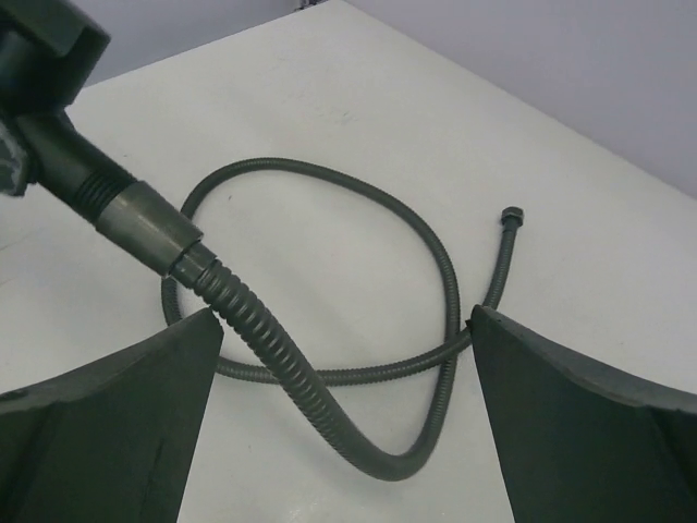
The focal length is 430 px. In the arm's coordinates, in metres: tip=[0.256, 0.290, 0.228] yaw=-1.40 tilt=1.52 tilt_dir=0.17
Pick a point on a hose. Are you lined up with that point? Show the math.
Hose: at (221, 289)
Where the gripper would land if lowered straight down: (333, 457)
Offset right in the picture ≈ -0.041 m
Offset up in the picture ≈ 0.001 m
Picture right, in the arm's axes = (cos(yaw), sin(yaw)) = (cos(-1.40), sin(-1.40)) = (0.170, -0.985)
Picture up, in the arm's axes = (-sin(yaw), cos(yaw)) = (0.985, 0.170)
Move = offset right · picture right + offset up · picture up = -0.041 · (0.170, -0.985) + 0.001 · (0.985, 0.170) = (-0.006, 0.041) m
Target = tip + move = (0.256, 0.290) + (-0.006, 0.041) = (0.250, 0.331) m
Length of the move = √((-0.006)² + 0.041²) = 0.041 m
Lined up (within 0.02 m)? 0.041 ≥ 0.02, so no
